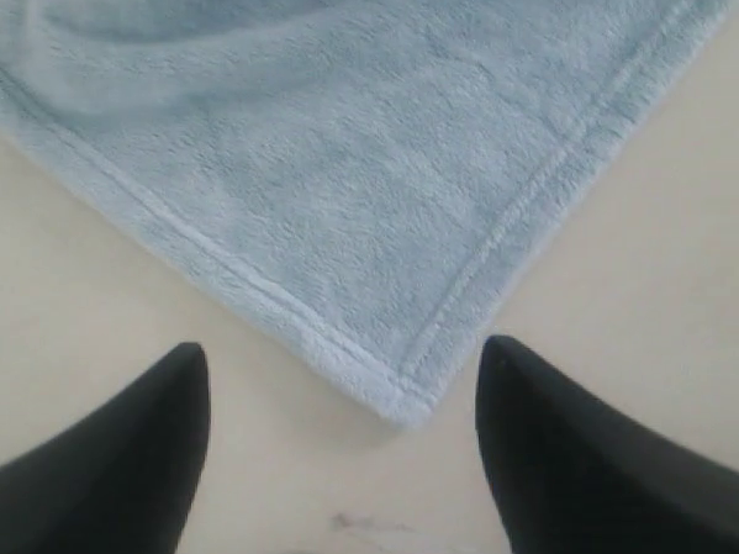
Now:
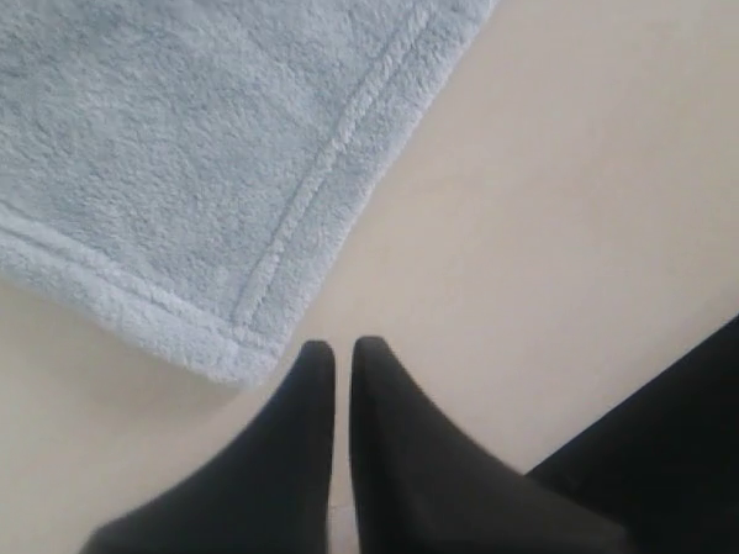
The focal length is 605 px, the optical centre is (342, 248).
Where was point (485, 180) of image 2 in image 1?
[612, 281]
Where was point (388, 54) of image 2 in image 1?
[533, 181]
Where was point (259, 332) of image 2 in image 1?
[419, 383]
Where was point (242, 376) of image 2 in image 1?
[403, 418]
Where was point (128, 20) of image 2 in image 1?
[352, 153]
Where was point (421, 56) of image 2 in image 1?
[560, 182]
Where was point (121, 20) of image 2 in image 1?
[348, 152]
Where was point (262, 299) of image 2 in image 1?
[424, 357]
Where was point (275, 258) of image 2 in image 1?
[436, 326]
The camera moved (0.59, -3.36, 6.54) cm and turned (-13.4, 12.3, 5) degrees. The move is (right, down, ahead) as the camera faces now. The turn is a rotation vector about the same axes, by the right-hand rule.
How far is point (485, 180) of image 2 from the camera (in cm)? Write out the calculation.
In image 1: (612, 281)
Lens distortion: small
Without the rotation = (612, 281) rotated by (13.4, -12.3, -5) degrees = (467, 123)
Disparity in y = 123 - 180 = -57 px
Pixels from centre = 123 - 248 = -125 px
Depth = (focal length * move down - pixels from centre * move ahead) / disparity = (605 * (-3.36) - (-125) * 6.54) / (-57) = (-2032.8 - (-817.5)) / (-57) = -1215.3 / (-57) = 21.3 cm
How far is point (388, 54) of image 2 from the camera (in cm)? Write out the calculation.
In image 1: (533, 181)
Lens distortion: small
Without the rotation = (533, 181) rotated by (13.4, -12.3, -5) degrees = (391, 26)
Disparity in y = 26 - 54 = -28 px
Pixels from centre = 26 - 248 = -222 px
Depth = (focal length * move down - pixels from centre * move ahead) / disparity = (605 * (-3.36) - (-222) * 6.54) / (-28) = (-2032.8 - (-1451.88)) / (-28) = -580.92 / (-28) = 20.7 cm
